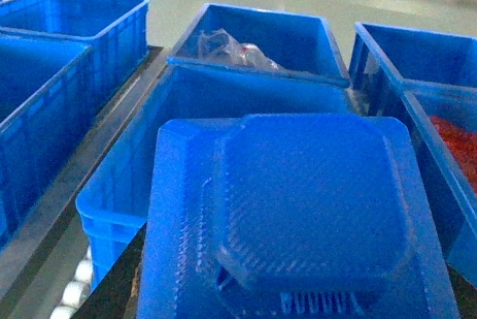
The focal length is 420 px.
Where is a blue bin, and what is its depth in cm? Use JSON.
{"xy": [305, 40], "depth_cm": 118.1}
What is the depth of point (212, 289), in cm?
6.0
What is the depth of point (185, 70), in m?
0.756
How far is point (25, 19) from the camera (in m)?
1.088
